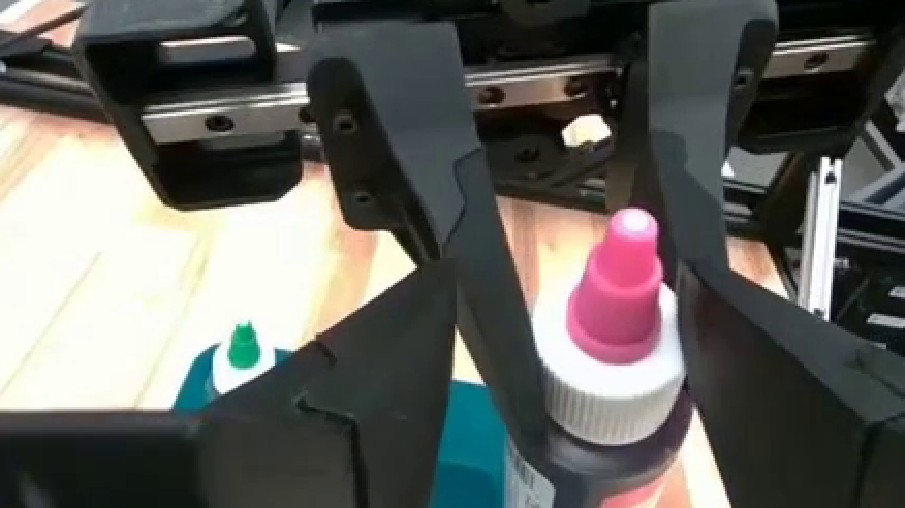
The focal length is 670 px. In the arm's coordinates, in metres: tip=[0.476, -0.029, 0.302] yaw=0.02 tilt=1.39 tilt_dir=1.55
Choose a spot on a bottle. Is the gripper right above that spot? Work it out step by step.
Bottle: pixel (581, 494)
Spot straight below the gripper: (565, 308)
Offset right in the picture ≈ 0.009 m
Offset up in the picture ≈ -0.016 m
Picture right, in the arm's axes = (cos(yaw), sin(yaw)) = (cos(0.02), sin(0.02)) = (1.000, 0.020)
Picture up, in the arm's axes = (-sin(yaw), cos(yaw)) = (-0.020, 1.000)
Move = offset right · picture right + offset up · picture up = 0.009 · (1.000, 0.020) + (-0.016) · (-0.020, 1.000) = (0.009, -0.016) m
Target = tip + move = (0.476, -0.029) + (0.009, -0.016) = (0.485, -0.045) m
Distance to move = √(0.009² + (-0.016)²) = 0.018 m
Lined up (within 0.02 m)? 0.018 < 0.02, so yes
